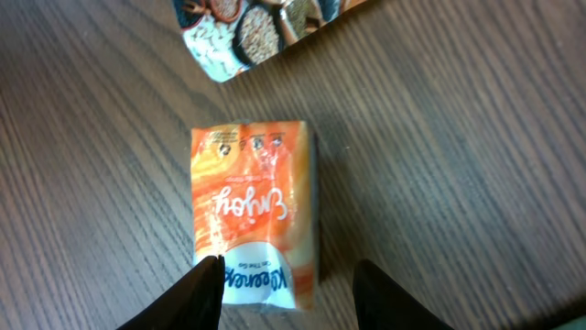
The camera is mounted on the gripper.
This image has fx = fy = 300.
### Tell me the distance from the camera to the packet at (253, 159). Answer in m.
Approx. 0.120 meters

### Planning a pinch grasp on the packet at (253, 159): how wide is it, in m?
Approx. 0.051 meters

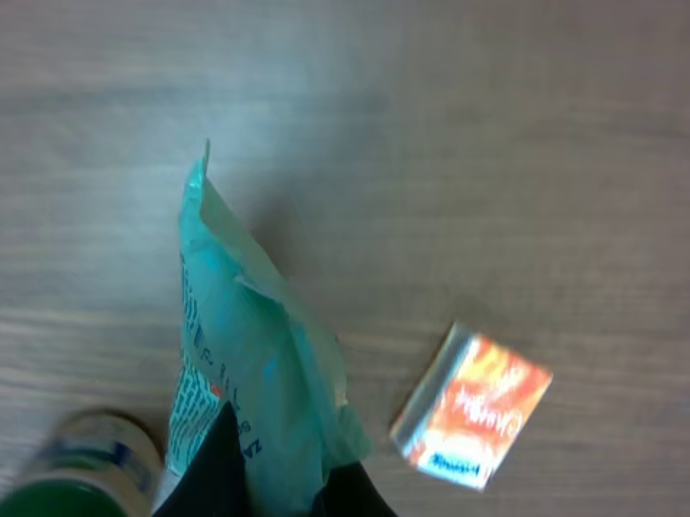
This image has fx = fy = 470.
### Tell me the distance from the camera to the round container. Answer in m.
Approx. 0.197 meters

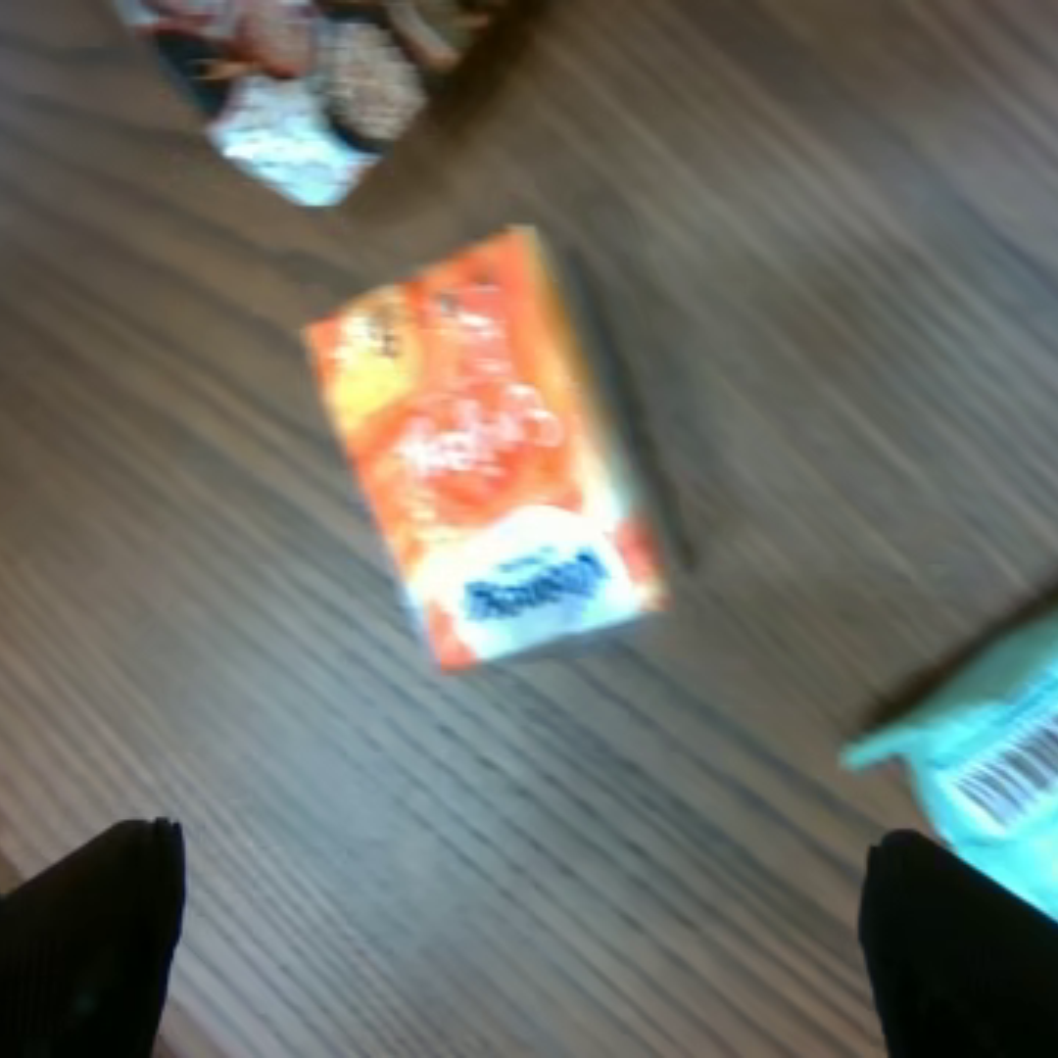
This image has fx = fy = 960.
### Tell me the distance from the camera to the orange pack. Answer in m.
Approx. 0.178 meters

